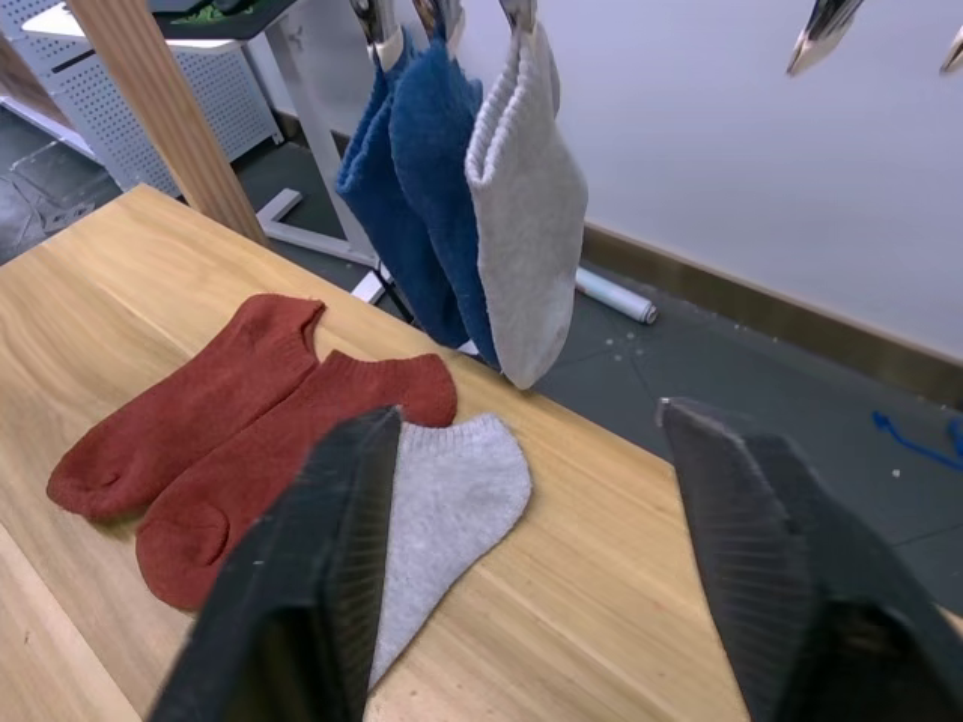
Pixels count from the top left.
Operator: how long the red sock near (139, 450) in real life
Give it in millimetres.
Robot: 191
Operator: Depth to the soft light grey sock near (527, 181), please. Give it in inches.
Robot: 9.8
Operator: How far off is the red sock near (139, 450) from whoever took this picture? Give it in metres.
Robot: 0.342
